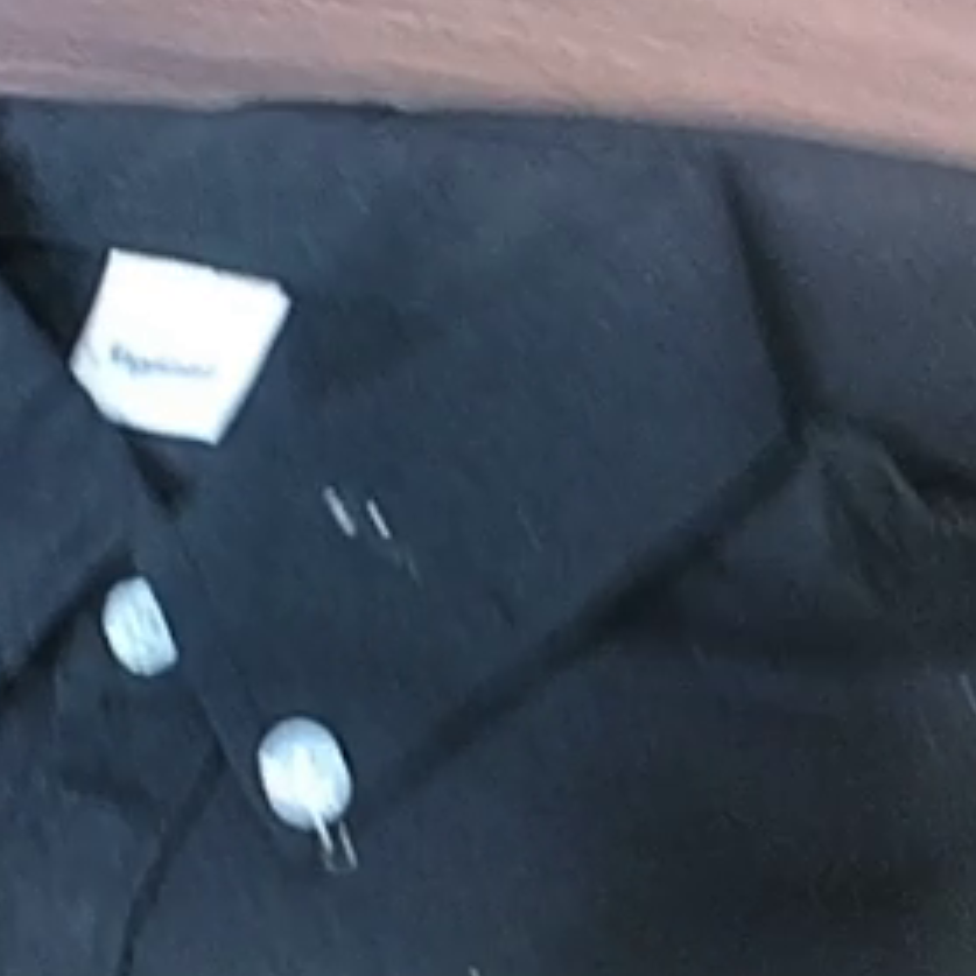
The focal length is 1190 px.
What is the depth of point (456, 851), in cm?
15.2
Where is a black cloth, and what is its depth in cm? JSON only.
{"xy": [715, 662], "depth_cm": 15.1}
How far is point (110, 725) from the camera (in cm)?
17.5
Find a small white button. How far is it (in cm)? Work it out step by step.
Pixel: (134, 620)
Endpoints: (118, 586), (153, 673)
Size in the image = sqrt((153 - 118)**2 + (673 - 586)**2) = 94 px
Actual size ~ 1.4 cm
Depth = focal length * actual size / size in the image = 1190 * 1.4 / 94 = 17.7 cm
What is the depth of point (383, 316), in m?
0.18
